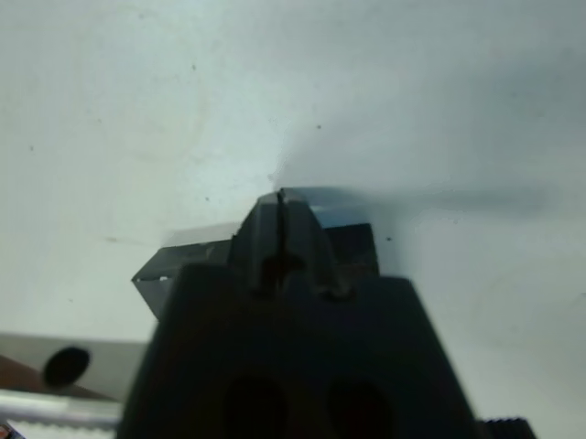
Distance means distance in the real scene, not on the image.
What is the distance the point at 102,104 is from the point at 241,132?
6.1 cm

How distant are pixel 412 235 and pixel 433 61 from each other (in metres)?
0.063

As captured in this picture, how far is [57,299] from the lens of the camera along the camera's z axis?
20.2 centimetres

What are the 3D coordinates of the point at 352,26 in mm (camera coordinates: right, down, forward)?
(22, -60, 82)

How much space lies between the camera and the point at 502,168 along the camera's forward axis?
0.093 meters

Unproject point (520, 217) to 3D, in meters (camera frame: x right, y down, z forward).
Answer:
(0.090, -0.002, 0.100)

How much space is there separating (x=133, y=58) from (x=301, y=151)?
0.072 m

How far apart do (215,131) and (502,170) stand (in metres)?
0.106

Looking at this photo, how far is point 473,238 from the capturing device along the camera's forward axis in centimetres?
10.7

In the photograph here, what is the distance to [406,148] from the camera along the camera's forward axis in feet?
0.315

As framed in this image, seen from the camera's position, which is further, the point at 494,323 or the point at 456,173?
the point at 494,323

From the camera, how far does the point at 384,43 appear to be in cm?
8.3

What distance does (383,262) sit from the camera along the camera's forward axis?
0.395 ft

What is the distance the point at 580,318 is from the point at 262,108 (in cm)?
16.8

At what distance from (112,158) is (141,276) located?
57 mm

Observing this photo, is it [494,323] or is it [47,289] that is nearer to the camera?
[494,323]

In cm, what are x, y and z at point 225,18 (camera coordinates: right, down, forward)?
(-1.8, -6.7, 8.8)

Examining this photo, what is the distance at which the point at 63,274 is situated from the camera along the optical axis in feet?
0.602

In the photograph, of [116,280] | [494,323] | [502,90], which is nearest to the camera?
[502,90]

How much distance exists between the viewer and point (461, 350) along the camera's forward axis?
0.139 meters

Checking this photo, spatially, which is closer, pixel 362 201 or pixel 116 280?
pixel 362 201

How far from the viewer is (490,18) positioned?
74 mm

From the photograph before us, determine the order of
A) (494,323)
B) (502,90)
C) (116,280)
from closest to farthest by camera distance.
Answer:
(502,90)
(494,323)
(116,280)
